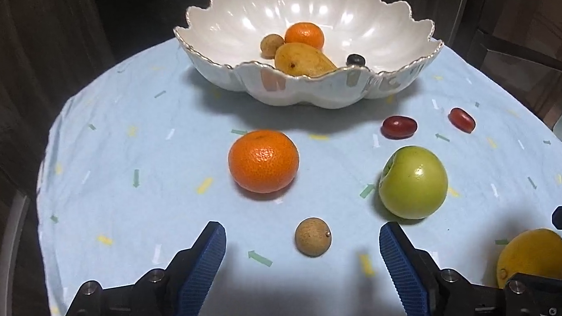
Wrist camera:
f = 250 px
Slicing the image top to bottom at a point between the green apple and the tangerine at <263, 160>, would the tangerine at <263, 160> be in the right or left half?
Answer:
left
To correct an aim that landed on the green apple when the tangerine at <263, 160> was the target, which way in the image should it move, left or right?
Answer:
left
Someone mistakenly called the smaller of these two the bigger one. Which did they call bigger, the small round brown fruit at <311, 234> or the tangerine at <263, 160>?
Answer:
the small round brown fruit
